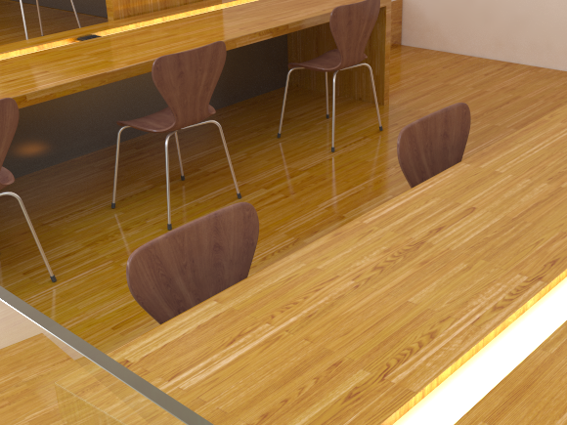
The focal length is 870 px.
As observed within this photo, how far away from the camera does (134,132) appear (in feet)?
15.1

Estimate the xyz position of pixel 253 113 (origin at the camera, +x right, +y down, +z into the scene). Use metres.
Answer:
(-0.17, -0.55, 4.94)

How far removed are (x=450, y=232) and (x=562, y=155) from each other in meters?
0.63

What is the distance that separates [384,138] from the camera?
4497 millimetres

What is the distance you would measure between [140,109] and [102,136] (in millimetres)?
273

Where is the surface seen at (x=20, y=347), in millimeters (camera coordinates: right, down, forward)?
(-447, 229, 1472)

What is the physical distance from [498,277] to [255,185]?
7.33 ft

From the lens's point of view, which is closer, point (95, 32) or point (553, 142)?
point (553, 142)

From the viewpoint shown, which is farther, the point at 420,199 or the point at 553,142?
the point at 553,142

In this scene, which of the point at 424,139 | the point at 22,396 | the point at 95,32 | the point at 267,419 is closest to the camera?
the point at 267,419

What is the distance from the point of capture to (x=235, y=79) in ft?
16.7

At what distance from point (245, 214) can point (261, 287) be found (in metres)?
0.25

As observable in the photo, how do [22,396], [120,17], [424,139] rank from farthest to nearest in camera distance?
[120,17] > [424,139] > [22,396]

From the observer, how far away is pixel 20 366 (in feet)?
4.93

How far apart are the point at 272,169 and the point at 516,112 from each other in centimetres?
155

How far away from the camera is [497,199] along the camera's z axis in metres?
2.20

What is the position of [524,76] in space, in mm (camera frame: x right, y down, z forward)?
(1518, -853, 5488)

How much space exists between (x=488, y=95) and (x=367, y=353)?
3841 mm

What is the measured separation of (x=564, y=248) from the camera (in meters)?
1.94

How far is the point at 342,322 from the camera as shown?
1.67 metres

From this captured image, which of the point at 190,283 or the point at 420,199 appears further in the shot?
the point at 420,199

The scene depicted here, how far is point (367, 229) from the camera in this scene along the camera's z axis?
2.06 m

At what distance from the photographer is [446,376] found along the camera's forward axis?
1.52 m
